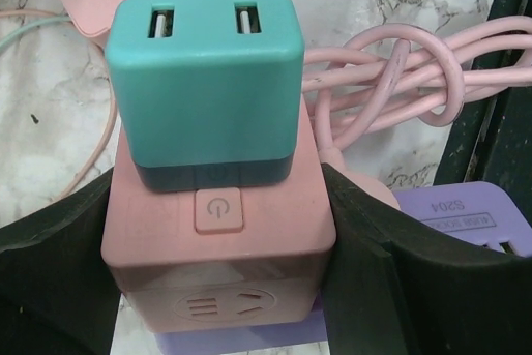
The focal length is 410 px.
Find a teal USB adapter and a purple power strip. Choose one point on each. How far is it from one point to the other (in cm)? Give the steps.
Teal USB adapter: at (205, 65), depth ≈ 7.8 cm
Purple power strip: at (474, 212), depth ≈ 16.9 cm
Gap across the image ≈ 11.5 cm
Depth gap = 16.9 - 7.8 = 9.1 cm
Total distance = √(gap across the image² + depth gap²) = √(11.5² + 9.1²) = 14.7 cm
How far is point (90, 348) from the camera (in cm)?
9.6
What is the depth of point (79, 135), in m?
0.24
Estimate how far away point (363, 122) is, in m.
0.18
